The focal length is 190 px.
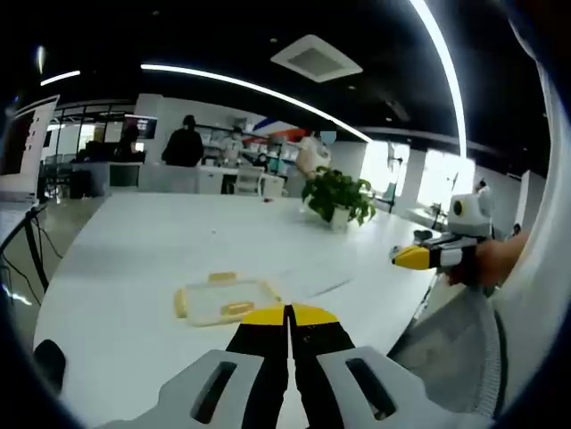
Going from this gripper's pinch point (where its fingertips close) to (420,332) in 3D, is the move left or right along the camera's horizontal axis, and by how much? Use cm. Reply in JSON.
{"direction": "right", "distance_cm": 25.6}

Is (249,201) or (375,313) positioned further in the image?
(249,201)

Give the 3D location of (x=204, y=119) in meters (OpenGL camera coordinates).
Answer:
(-2.373, 2.671, -4.424)

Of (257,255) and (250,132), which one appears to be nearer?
(257,255)

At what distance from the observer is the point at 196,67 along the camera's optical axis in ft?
7.88

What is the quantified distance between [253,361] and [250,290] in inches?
13.51

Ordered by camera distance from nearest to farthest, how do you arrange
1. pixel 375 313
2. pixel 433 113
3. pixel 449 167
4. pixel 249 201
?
pixel 375 313 → pixel 249 201 → pixel 433 113 → pixel 449 167

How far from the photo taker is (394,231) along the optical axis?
116.0 centimetres

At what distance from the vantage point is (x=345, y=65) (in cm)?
181.7

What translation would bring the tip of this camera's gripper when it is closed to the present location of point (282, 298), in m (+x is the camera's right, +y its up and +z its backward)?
(-0.013, -0.122, -0.240)

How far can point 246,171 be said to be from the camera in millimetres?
3090

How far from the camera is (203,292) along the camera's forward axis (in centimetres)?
32.2

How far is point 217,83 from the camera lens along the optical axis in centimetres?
354.0

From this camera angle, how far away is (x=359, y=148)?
18.639 ft

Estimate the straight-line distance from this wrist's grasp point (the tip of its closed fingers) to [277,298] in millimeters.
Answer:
263

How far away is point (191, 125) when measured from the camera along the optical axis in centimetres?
206.7

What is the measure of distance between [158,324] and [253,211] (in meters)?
0.76

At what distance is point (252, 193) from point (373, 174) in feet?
12.73

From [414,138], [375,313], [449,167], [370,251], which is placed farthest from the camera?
[414,138]

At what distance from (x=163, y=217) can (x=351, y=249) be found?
0.74m

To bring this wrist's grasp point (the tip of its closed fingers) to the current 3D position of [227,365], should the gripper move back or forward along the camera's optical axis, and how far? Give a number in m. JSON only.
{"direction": "back", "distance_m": 0.076}

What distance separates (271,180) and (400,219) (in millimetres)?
2296

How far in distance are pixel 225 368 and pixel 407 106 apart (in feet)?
13.63

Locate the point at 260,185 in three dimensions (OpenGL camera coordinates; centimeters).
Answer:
(-51.4, 53.0, -333.0)

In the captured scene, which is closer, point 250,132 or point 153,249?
point 153,249

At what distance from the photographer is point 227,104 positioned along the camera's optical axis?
4511 mm

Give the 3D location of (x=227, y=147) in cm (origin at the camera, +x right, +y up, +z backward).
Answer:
(-148.3, 163.2, -417.8)
